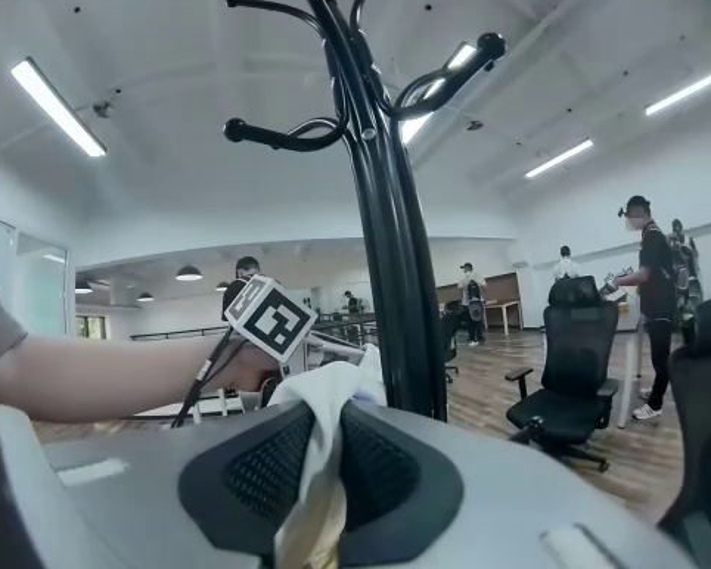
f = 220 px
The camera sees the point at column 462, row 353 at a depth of 379.6 centimetres.
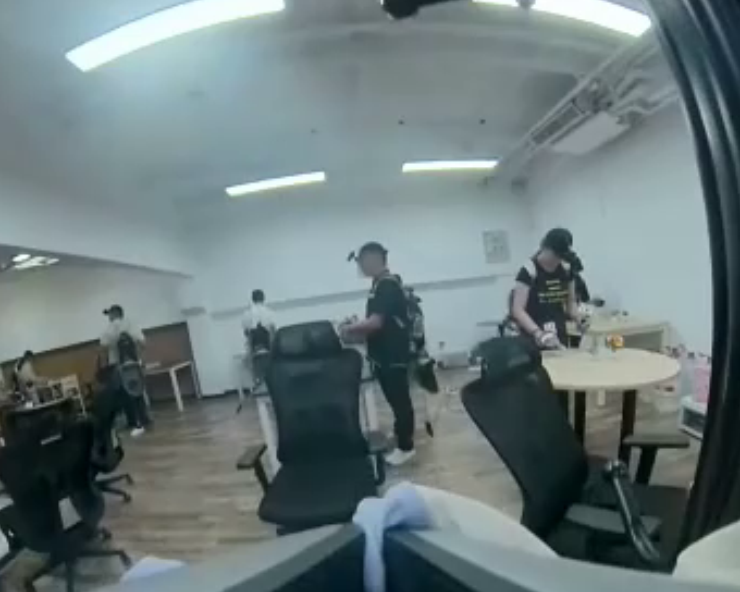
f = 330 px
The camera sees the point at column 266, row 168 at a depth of 424.9 centimetres.
